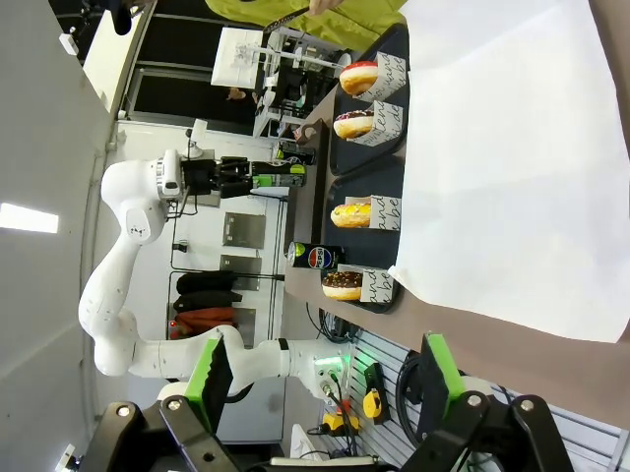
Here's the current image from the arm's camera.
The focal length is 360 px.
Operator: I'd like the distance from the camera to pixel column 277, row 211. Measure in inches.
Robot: ~135.0 in
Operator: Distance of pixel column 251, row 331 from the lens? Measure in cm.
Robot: ~336.4 cm
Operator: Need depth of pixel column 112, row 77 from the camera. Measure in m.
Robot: ~2.759 m
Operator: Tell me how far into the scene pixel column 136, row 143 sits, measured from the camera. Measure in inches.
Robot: ~121.0 in
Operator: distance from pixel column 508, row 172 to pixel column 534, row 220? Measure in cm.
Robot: ~5.7 cm
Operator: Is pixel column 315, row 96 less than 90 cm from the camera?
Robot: no
